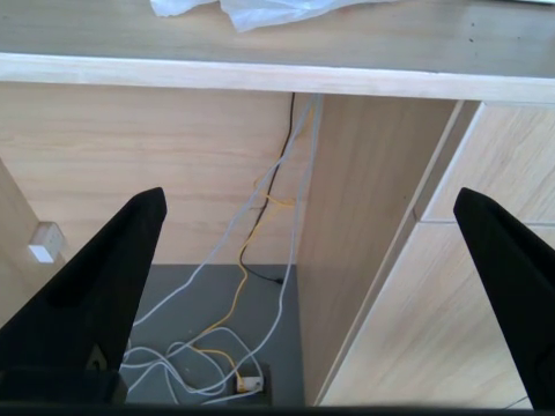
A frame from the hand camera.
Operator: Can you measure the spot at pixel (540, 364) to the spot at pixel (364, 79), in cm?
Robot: 21 cm
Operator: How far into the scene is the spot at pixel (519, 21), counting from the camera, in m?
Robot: 0.28 m
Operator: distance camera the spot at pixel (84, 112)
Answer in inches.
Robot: 33 in
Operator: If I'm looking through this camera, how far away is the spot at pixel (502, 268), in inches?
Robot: 4 in
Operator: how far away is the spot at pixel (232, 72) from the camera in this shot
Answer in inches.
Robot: 10 in
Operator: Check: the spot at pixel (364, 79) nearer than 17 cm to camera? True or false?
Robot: false
